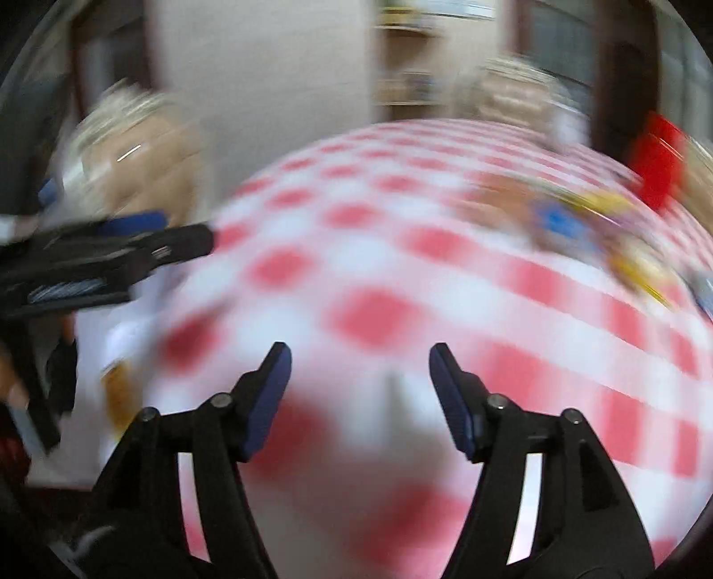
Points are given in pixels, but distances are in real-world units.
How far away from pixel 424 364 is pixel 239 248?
0.241m

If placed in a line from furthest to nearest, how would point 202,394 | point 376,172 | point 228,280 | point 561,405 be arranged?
point 376,172 > point 228,280 > point 202,394 > point 561,405

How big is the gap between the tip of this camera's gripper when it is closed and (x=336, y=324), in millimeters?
86

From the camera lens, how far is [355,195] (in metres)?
0.377

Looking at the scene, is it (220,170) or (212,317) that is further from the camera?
(220,170)

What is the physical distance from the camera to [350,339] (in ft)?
0.661

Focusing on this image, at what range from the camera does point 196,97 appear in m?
0.844

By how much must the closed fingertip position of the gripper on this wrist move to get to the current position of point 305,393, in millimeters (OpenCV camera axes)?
(-37, 39, 40)

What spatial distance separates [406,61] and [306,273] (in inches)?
54.68

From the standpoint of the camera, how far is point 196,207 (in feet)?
2.622

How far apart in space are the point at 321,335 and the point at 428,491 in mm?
136

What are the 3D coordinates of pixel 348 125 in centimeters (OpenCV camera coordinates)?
(-4.8, -64.5, 102.1)

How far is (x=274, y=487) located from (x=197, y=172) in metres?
0.965

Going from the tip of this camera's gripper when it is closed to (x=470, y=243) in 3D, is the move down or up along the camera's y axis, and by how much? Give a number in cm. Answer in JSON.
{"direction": "up", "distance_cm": 7.6}

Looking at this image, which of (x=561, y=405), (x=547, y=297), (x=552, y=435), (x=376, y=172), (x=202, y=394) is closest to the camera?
(x=552, y=435)

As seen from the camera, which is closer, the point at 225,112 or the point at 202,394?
the point at 202,394

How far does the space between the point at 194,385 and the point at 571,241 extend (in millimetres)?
387

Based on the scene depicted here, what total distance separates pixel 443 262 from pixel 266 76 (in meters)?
1.107

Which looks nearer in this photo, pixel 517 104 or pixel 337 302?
pixel 337 302

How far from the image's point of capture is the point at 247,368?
7.30 inches

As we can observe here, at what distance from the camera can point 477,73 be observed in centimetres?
105.0

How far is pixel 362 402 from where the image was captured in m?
0.162

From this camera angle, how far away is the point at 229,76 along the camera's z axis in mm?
818

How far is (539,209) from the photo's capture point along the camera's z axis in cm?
26.3

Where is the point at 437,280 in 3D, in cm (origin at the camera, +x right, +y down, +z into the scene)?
(7.1, 0.1, 24.3)

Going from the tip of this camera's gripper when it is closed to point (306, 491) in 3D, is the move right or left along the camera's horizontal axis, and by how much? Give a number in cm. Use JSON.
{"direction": "left", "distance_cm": 3.1}

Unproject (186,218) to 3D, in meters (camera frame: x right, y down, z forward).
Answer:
(-0.573, -0.202, 0.761)
